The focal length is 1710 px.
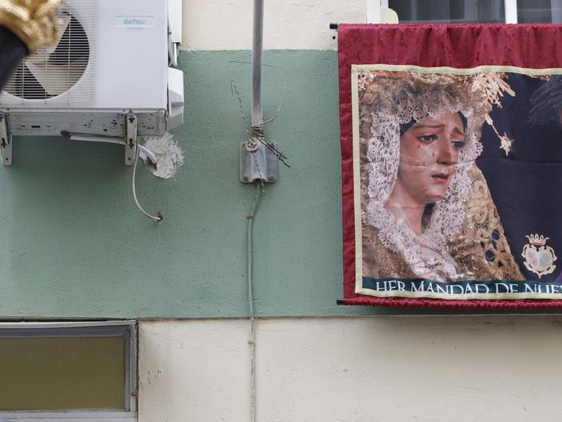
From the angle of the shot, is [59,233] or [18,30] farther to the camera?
[59,233]

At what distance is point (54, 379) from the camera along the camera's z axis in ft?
27.2

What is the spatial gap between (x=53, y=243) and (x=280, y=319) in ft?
3.84

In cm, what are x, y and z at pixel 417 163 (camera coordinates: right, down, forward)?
(67, -23, 848)

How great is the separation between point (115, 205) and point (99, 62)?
2.88ft

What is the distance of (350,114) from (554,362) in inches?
61.0

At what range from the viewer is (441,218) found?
8444 mm

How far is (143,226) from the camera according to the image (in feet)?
27.6

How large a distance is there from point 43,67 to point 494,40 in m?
2.29

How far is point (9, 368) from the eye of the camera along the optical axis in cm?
829

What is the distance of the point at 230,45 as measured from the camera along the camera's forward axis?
864 centimetres

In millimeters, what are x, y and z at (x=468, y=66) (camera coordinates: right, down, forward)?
(932, -720, 8608)

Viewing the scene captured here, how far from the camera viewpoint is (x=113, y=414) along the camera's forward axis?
8256 mm

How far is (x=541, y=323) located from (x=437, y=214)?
73 cm

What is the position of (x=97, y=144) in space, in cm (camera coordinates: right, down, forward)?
(-91, -33, 849)

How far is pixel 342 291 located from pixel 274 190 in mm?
601

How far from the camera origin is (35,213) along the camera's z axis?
8.39m

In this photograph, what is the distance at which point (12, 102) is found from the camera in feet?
25.7

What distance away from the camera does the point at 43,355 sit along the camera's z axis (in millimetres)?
8299

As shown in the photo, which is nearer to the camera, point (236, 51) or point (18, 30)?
point (18, 30)
